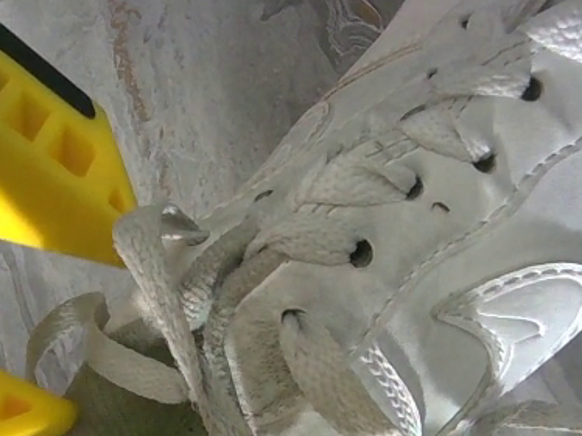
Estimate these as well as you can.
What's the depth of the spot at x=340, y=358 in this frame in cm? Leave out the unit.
9.8

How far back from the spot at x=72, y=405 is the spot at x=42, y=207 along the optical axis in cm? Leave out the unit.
2.3

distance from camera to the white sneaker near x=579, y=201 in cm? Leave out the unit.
10.9

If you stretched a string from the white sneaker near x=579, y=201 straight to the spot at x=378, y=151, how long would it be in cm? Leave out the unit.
3.6

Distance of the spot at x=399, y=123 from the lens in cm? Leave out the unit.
10.8

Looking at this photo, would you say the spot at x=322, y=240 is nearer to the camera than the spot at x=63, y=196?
yes

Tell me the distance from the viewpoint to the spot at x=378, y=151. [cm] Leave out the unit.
10.7

